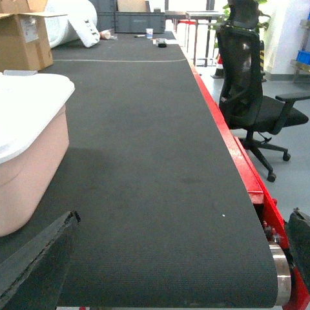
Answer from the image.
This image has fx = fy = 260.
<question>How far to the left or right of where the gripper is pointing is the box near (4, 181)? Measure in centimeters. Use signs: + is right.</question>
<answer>-19.8</answer>
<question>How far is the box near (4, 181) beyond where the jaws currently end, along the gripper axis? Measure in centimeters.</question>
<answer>18.1</answer>
